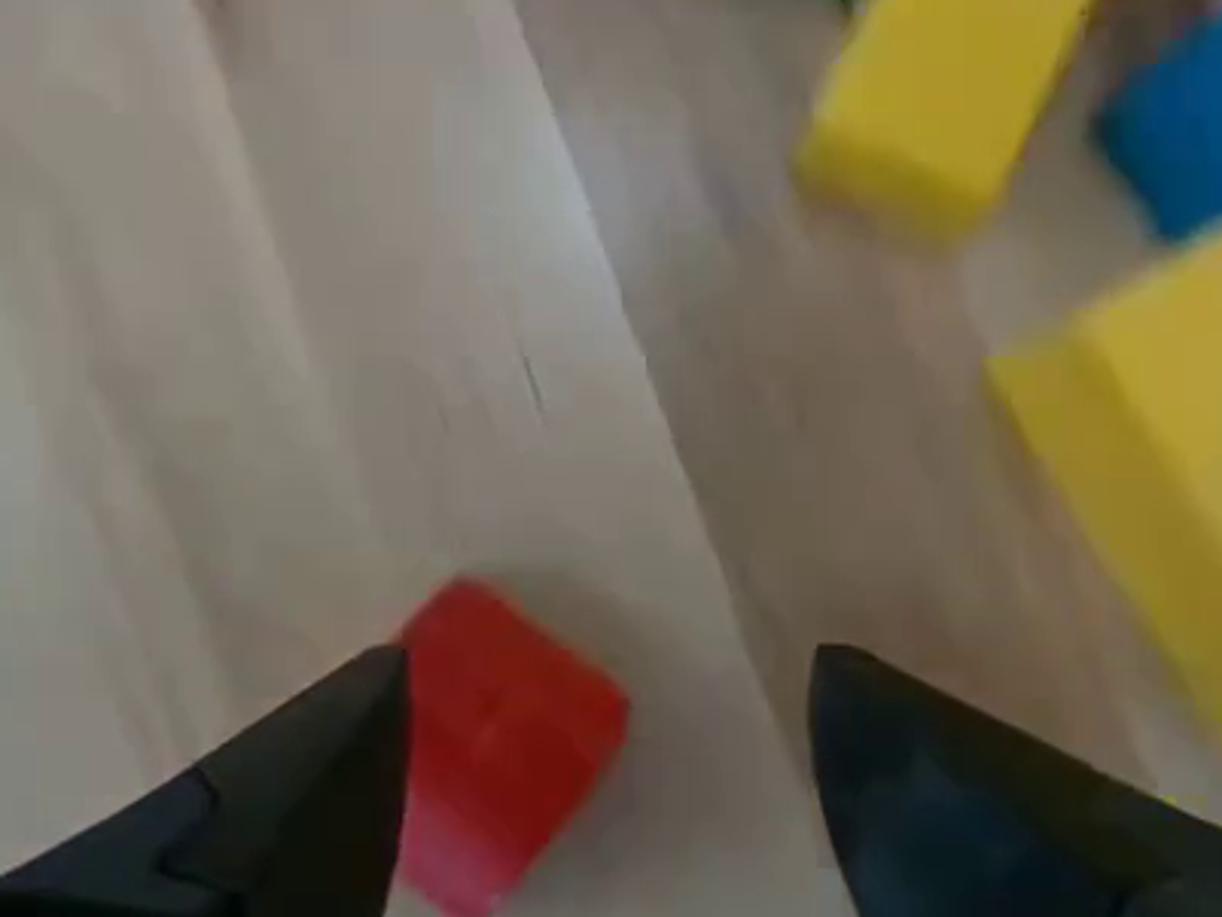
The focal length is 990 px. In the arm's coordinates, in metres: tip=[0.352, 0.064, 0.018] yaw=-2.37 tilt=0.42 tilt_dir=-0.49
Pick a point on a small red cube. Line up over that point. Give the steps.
Small red cube: at (501, 744)
Spot straight below the gripper: (632, 669)
Offset right in the image ≈ -0.015 m
Offset up in the image ≈ -0.009 m
Image right, in the arm's axes = (cos(yaw), sin(yaw)) = (cos(-2.37), sin(-2.37)) = (-0.717, -0.697)
Image up, in the arm's axes = (-sin(yaw), cos(yaw)) = (0.697, -0.717)
Move = offset right × image right + offset up × image up = -0.015 × (-0.717, -0.697) + (-0.009) × (0.697, -0.717) = (0.004, 0.017) m
Target = tip + move = (0.352, 0.064) + (0.004, 0.017) = (0.356, 0.081) m
Length of the move = √(0.004² + 0.017²) = 0.017 m
Already lined up (within 0.02 m)? 0.017 < 0.02, so yes
